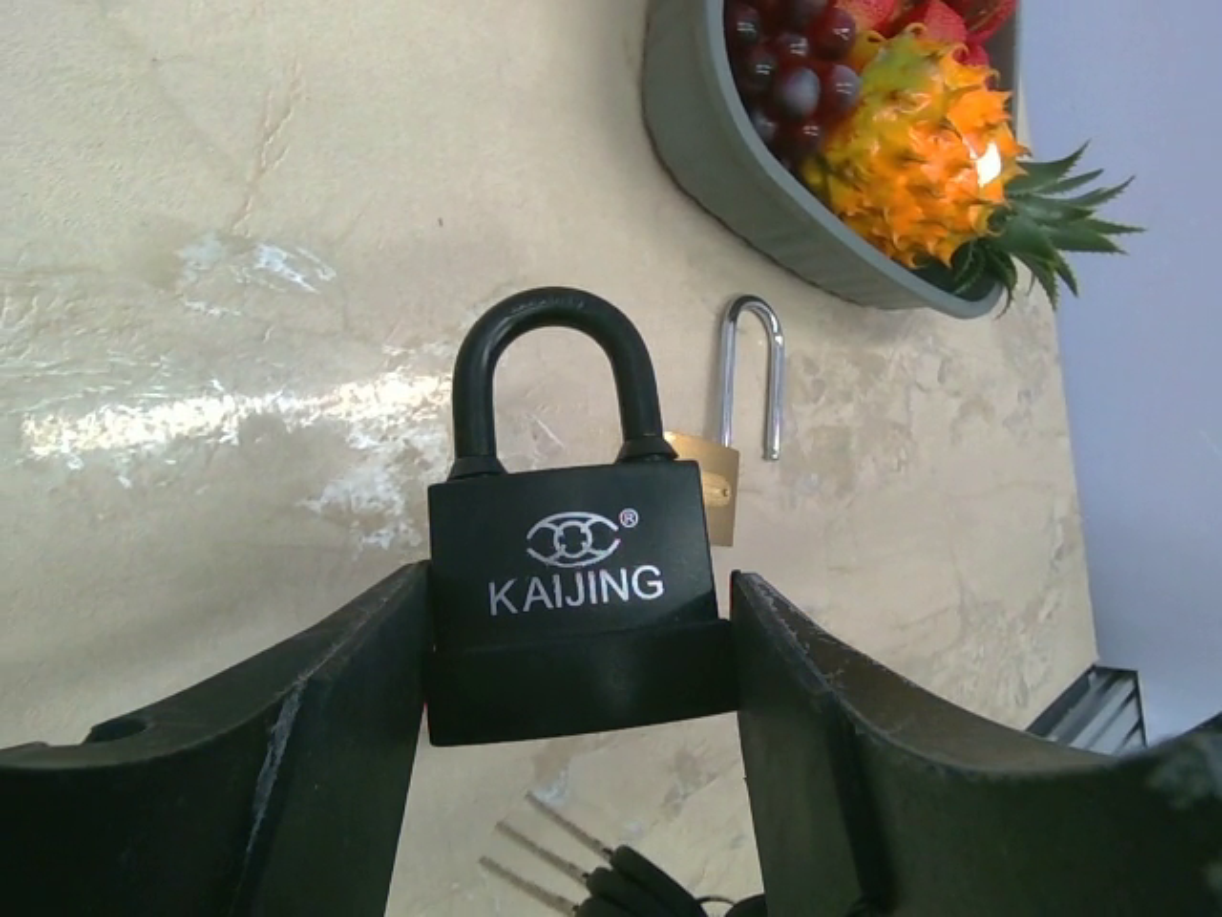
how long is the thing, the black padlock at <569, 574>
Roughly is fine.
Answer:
9 centimeters
